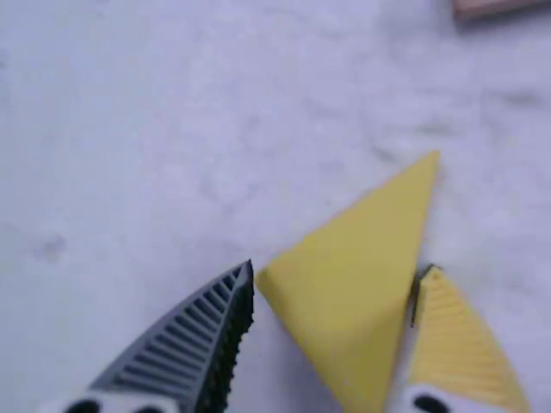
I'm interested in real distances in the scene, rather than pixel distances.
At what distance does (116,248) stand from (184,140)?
5.3cm

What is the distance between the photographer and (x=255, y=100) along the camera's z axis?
0.121m

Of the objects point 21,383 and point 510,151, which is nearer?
point 510,151

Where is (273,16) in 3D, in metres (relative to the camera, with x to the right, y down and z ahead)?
(-0.001, -0.056, 0.114)

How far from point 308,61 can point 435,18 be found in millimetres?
34

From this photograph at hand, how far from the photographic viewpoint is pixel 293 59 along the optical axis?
0.375 ft

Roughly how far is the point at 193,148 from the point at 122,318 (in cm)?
7.8

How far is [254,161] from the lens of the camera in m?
0.125

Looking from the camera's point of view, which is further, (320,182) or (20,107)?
(20,107)

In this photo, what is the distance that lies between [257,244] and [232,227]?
0.011 m

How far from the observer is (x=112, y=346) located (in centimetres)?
16.3

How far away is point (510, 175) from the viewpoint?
0.332 feet

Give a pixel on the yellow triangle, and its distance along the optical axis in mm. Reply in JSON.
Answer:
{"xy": [354, 285], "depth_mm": 112}

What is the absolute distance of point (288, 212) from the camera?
0.408ft

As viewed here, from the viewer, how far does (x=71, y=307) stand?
0.546 ft

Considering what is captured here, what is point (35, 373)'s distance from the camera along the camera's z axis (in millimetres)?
183

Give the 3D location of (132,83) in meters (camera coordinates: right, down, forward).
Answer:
(-0.049, -0.042, 0.134)

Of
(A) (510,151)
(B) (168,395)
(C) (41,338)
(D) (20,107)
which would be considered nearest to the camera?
(B) (168,395)
